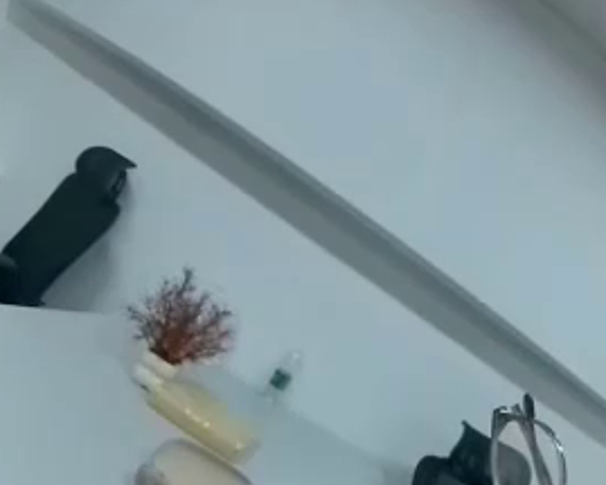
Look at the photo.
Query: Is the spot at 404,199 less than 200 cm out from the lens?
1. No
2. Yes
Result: 2
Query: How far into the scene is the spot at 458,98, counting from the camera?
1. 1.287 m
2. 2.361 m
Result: 1
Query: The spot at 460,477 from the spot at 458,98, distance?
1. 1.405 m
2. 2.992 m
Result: 1
